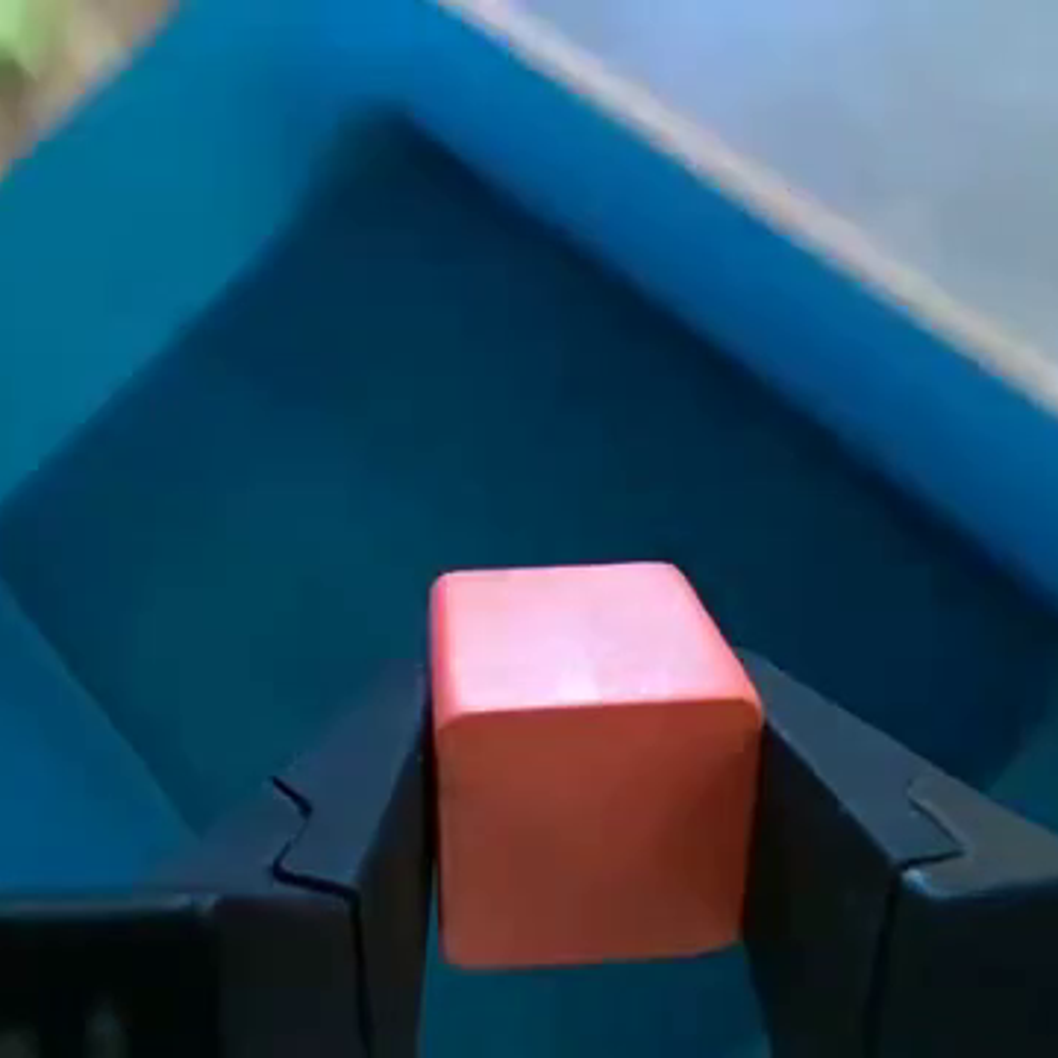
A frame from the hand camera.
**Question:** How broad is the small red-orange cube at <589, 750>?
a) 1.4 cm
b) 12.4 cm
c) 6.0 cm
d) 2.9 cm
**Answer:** d)

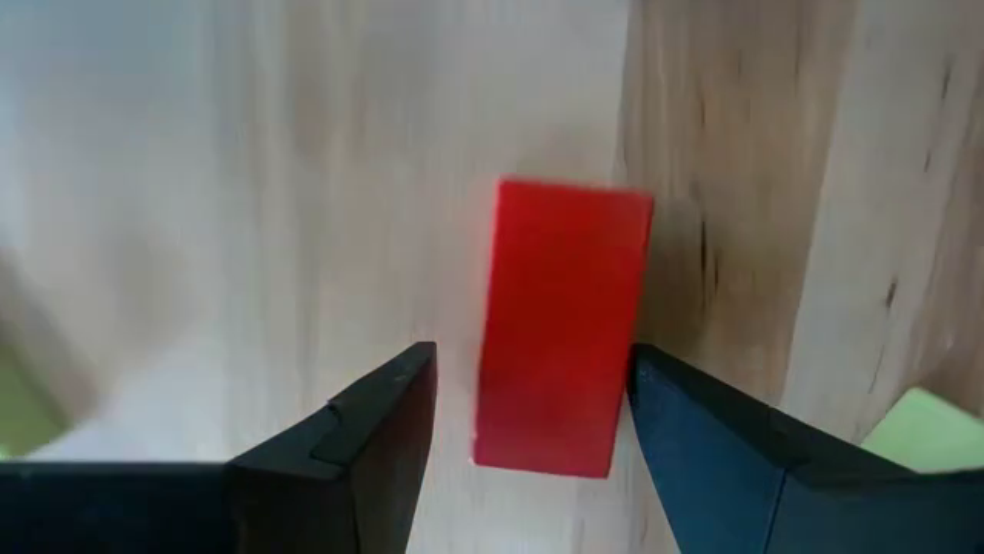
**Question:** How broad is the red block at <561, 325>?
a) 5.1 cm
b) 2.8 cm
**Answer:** b)

